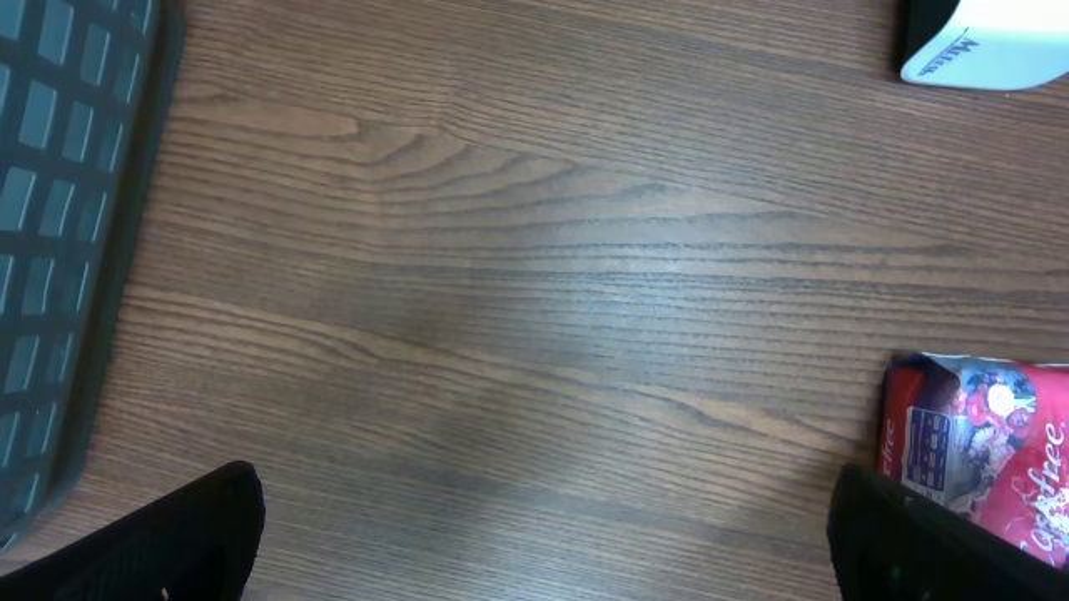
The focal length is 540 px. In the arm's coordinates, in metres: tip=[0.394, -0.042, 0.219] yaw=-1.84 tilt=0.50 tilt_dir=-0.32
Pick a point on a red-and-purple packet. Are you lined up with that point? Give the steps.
Red-and-purple packet: pixel (974, 439)
Where the gripper would land: (523, 374)
Offset right in the picture: about 0.223 m
Offset up in the picture: about -0.025 m
Picture right, in the arm's axes = (cos(yaw), sin(yaw)) = (cos(-1.84), sin(-1.84)) = (-0.266, -0.964)
Picture up, in the arm's axes = (-sin(yaw), cos(yaw)) = (0.964, -0.266)
Move = offset right * picture right + offset up * picture up = 0.223 * (-0.266, -0.964) + (-0.025) * (0.964, -0.266) = (-0.083, -0.208) m
Target = tip + move = (0.394, -0.042) + (-0.083, -0.208) = (0.311, -0.250) m
Length of the move = sqrt((-0.083)^2 + (-0.208)^2) = 0.224 m
Lined up (within 0.02 m)? 0.224 >= 0.02, so no
